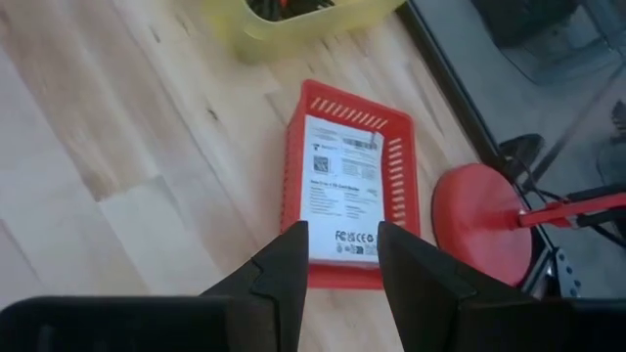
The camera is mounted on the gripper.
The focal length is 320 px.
Prompt: camera to the point at (x=191, y=204) distance pls
Report lengths in centimeters. Return JSON.
Response: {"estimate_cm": 23.2}

Prompt: Find how much deeper the point at (x=385, y=304) is than the point at (x=201, y=214) in this image. Report lengths in centimeters. Return JSON.
Response: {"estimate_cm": 5.6}

Prompt: Checking: how far is the white card packet seen at (x=341, y=186) from my camera right now in centimeters? Return JSON.
Response: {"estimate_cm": 25.8}

Prompt: Find the depth of the point at (x=452, y=235). Report lengths in centimeters. Return JSON.
Response: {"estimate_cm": 33.4}

Prompt: Tell me: the point at (x=236, y=275) or the point at (x=194, y=161), which is nearer the camera? Return JSON.
Response: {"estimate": "point at (x=236, y=275)"}

Prompt: The point at (x=546, y=216) — depth in centimeters? Return JSON.
Response: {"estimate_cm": 31.7}

Prompt: The white card packet seen at (x=341, y=186) and the point at (x=546, y=216): distance in centimeters? Return JSON.
Response: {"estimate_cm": 22.2}

Prompt: How far is the point at (x=385, y=304) away from the point at (x=191, y=204) in centimeters? Return JSON.
Response: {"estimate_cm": 19.2}

